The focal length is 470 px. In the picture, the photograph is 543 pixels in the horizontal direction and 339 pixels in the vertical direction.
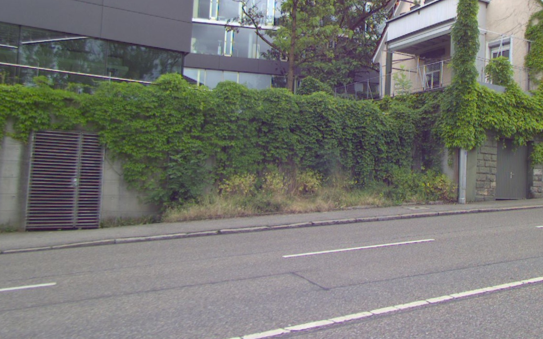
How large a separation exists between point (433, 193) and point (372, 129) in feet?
8.94

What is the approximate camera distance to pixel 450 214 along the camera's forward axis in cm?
1177

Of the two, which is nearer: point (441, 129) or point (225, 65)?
point (441, 129)

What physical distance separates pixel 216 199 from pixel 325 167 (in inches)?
151

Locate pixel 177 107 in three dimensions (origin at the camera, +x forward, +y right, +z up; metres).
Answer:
(12.21, -2.34, 1.51)

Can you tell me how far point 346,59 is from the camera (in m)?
27.1

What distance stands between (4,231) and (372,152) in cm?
978

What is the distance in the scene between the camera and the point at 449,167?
14685mm

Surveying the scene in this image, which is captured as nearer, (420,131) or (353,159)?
(353,159)

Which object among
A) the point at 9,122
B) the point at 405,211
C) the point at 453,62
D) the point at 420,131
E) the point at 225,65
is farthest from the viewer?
the point at 225,65

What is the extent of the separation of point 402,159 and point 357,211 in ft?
14.3

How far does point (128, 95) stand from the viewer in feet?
38.7

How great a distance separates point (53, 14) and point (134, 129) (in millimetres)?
6469

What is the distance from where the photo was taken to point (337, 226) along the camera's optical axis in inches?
398

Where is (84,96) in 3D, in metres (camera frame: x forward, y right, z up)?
(11.61, -4.34, 1.68)

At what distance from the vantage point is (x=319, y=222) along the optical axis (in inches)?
427

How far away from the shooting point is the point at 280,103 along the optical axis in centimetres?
1324

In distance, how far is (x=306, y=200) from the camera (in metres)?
12.5

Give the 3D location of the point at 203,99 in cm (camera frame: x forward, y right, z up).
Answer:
(1237, -172, 174)

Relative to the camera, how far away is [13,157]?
11109mm

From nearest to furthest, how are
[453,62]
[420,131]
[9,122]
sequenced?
[9,122]
[453,62]
[420,131]

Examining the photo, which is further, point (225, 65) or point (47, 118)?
point (225, 65)

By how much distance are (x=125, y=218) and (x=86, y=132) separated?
2.19 meters
